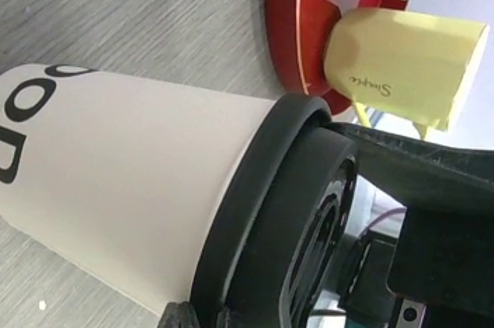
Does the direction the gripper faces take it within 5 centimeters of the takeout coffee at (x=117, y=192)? Yep.
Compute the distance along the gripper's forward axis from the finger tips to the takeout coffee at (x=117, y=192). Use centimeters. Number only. 2.6
